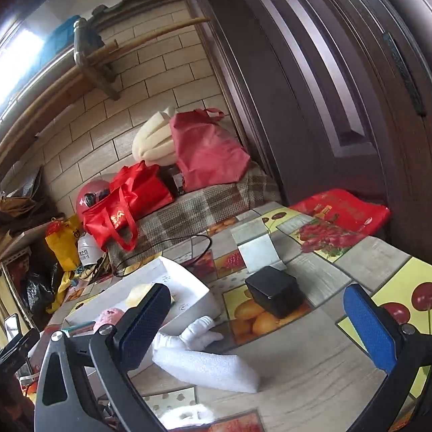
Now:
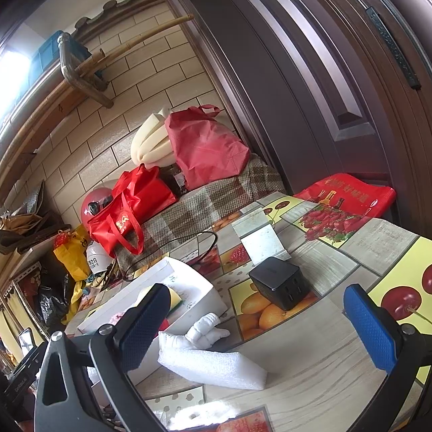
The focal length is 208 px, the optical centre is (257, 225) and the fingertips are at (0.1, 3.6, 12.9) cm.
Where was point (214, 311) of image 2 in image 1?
[209, 314]
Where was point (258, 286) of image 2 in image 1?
[254, 293]
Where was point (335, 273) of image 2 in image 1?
[328, 286]
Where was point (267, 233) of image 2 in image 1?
[264, 242]
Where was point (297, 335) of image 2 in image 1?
[289, 343]
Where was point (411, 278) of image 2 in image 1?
[401, 295]
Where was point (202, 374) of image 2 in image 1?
[197, 375]
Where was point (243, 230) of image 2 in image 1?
[241, 237]
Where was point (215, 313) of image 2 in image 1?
[210, 316]
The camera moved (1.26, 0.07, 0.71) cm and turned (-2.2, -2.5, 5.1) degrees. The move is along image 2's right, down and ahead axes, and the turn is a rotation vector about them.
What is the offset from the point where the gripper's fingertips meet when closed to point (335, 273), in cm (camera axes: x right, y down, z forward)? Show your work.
In image 1: (328, 286)
Lens distortion: small
Corrected for the turn = (328, 286) rotated by (2.2, 2.5, -5.1) degrees = (342, 271)
Parallax in x = 342 − 335 = 7 px, too small to triangulate
Estimated depth ≈ 22.7 cm
Right of the camera ≈ 9.1 cm
Down from the camera ≈ 5.6 cm
Offset = (right, down, depth) − fingertips = (9.1, 5.6, 22.7) − (0.1, 3.6, 12.9) = (9.0, 2.0, 9.8) cm
Would closing now pinch that exact spot? no
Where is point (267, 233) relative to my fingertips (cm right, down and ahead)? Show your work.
In image 1: (264, 242)
Lens distortion: small
Corrected for the turn = (264, 242) rotated by (2.2, 2.5, -5.1) degrees = (274, 233)
Parallax in x = 274 − 267 = 7 px, too small to triangulate
Estimated depth ≈ 33.7 cm
Right of the camera = (x − centre x) × depth ÷ focal length = (267 − 257) × 33.7 ÷ 208 = 1.6 cm
Down from the camera = (y − centre y) × depth ÷ focal length = (233 − 225) × 33.7 ÷ 208 = 1.3 cm
Offset = (right, down, depth) − fingertips = (1.6, 1.3, 33.7) − (0.1, 3.6, 12.9) = (1.5, -2.3, 20.8) cm
Would closing now pinch that exact spot? no
